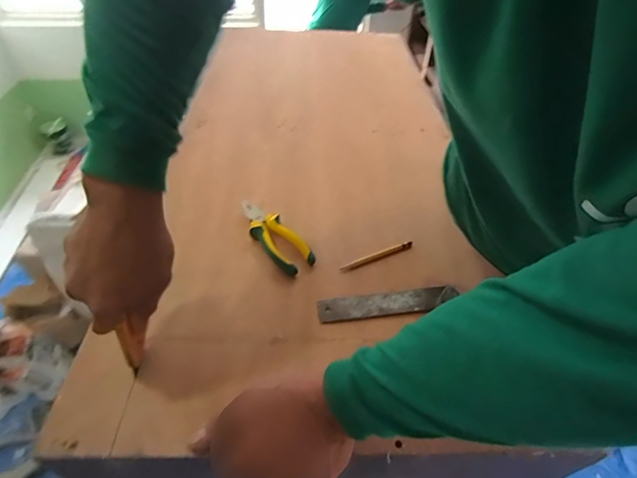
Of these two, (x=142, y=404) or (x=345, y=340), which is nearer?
(x=142, y=404)

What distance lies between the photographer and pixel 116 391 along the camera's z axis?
1.342ft

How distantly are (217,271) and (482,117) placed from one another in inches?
15.72

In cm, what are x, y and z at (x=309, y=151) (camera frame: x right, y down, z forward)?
(-1.8, -17.0, 76.0)

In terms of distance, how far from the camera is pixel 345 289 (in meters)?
0.52

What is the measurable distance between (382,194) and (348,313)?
276 mm

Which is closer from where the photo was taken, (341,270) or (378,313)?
(378,313)

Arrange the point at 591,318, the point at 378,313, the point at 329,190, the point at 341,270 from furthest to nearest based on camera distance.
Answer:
the point at 329,190 → the point at 341,270 → the point at 378,313 → the point at 591,318

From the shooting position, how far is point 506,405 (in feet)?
0.68

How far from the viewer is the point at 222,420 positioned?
0.38 meters

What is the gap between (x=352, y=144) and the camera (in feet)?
2.63

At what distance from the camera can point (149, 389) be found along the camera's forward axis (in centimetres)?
41.4

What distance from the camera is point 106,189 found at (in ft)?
1.01

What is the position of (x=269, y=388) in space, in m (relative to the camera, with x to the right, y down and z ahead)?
(-0.048, 0.145, 0.379)

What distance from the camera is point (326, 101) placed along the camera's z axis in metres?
0.95

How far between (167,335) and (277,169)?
0.35 m

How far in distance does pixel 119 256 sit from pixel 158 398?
0.572 feet

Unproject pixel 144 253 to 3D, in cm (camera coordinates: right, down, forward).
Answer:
(-15.0, 1.2, 33.6)

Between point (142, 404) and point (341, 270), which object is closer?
point (142, 404)

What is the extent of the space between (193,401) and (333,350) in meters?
0.16

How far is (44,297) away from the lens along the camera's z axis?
178.9 centimetres

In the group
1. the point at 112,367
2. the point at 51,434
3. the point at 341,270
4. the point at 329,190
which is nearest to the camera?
the point at 51,434

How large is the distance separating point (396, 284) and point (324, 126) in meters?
0.45
